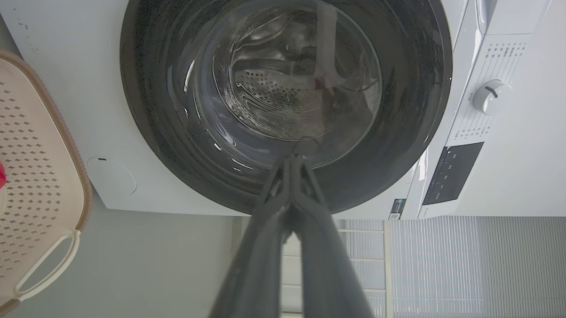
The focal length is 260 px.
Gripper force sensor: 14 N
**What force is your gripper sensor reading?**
14 N

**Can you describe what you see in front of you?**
A gripper is in front of a white washing machine with a dark round door, seen sideways, with part of a perforated laundry basket at the left edge.

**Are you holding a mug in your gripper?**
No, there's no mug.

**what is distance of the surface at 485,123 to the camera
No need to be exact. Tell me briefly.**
The depth is 18 inches.

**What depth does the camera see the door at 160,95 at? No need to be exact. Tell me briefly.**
Its depth is about 17 inches.

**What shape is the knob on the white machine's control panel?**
The knob is round.

